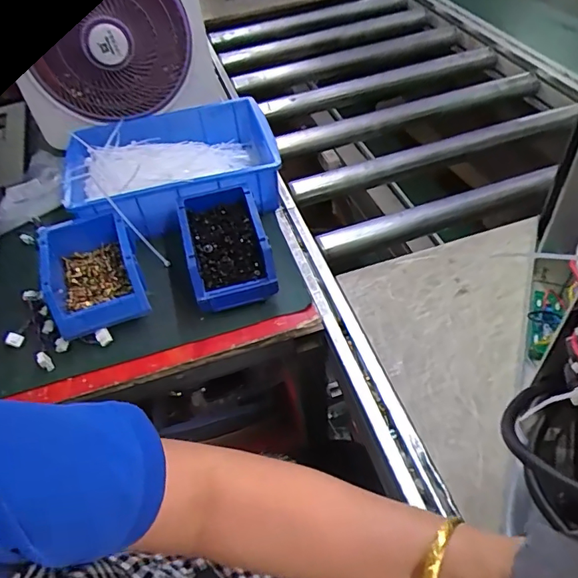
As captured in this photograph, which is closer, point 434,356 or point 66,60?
point 434,356

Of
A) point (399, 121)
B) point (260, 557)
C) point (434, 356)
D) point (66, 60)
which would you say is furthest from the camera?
point (399, 121)

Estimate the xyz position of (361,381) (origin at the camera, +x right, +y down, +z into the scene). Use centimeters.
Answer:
(8.4, 10.7, 54.2)

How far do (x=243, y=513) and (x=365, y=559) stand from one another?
0.088m

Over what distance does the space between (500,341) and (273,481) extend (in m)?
0.346

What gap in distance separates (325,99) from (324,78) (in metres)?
0.169

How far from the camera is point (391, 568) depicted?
30.4cm

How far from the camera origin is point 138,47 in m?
0.818

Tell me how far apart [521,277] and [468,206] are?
18.2 centimetres

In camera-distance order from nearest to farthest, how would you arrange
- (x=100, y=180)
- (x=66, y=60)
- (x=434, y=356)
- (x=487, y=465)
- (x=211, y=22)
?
(x=487, y=465), (x=434, y=356), (x=100, y=180), (x=66, y=60), (x=211, y=22)

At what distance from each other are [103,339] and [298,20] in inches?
44.78

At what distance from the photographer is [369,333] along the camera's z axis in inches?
22.84

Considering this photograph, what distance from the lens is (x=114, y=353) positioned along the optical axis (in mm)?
572

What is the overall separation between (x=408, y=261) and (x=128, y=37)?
595 millimetres

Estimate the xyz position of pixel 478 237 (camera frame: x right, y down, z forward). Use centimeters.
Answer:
(27.4, -7.5, 68.1)

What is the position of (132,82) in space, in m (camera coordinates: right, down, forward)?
(-0.274, -0.361, 0.825)

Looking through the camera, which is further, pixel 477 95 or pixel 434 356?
pixel 477 95

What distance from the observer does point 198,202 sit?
0.644 m

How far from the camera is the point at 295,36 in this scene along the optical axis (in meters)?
1.243

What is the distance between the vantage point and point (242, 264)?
0.589 meters

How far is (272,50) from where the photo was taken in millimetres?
1196

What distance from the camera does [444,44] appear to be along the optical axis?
118.2 cm

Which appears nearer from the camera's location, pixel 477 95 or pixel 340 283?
pixel 340 283
